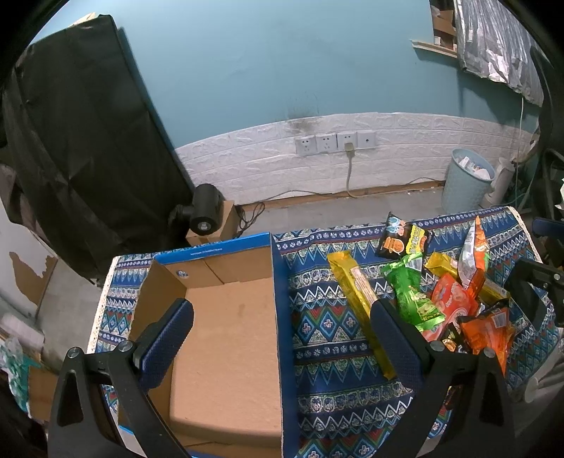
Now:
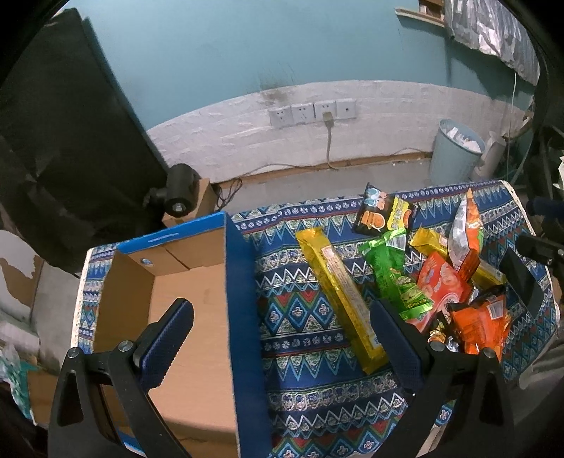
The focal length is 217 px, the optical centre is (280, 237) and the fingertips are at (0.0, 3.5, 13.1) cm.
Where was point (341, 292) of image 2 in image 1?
[367, 307]
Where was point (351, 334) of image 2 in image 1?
[375, 344]
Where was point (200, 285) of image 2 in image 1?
[235, 300]
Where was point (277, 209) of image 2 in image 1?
[309, 233]
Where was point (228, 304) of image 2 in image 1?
[277, 316]
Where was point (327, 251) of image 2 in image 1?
[355, 271]
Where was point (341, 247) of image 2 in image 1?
[365, 269]
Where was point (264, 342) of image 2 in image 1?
[296, 351]
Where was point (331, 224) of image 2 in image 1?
[357, 248]
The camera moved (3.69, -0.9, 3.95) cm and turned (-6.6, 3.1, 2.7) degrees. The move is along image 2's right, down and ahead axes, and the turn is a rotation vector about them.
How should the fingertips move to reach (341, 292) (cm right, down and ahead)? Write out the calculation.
In image 1: (367, 307)
Lens distortion: too large to triangulate
Estimated depth ≈ 26.2 cm
Right of the camera ≈ 7.7 cm
Down from the camera ≈ 7.0 cm
From the fingertips = (right, down, depth) − fingertips = (7.7, 7.0, 26.2) − (0.0, 3.5, 13.1) = (7.7, 3.5, 13.1) cm
Is that point where the fingertips would close? no
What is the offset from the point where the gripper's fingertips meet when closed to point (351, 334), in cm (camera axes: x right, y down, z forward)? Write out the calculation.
In image 1: (375, 344)
Lens distortion: too large to triangulate
Estimated depth ≈ 24.3 cm
Right of the camera ≈ 9.0 cm
Down from the camera ≈ 12.2 cm
From the fingertips = (right, down, depth) − fingertips = (9.0, 12.2, 24.3) − (0.0, 3.5, 13.1) = (9.0, 8.7, 11.2) cm
Is that point where the fingertips would close? no
